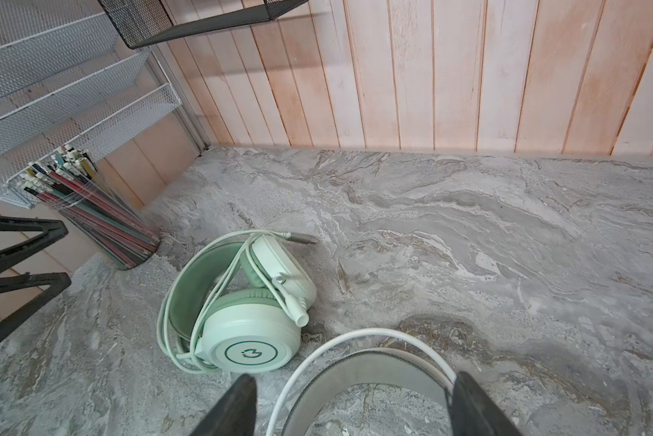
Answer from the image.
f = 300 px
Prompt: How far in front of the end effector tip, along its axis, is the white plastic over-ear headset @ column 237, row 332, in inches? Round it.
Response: Along where the gripper points, the separation between its tips and the white plastic over-ear headset @ column 237, row 332 is 6 in.

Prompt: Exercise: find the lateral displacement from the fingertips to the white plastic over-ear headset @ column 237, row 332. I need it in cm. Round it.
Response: To line the gripper up with the white plastic over-ear headset @ column 237, row 332, it needs to move 10 cm to the left.

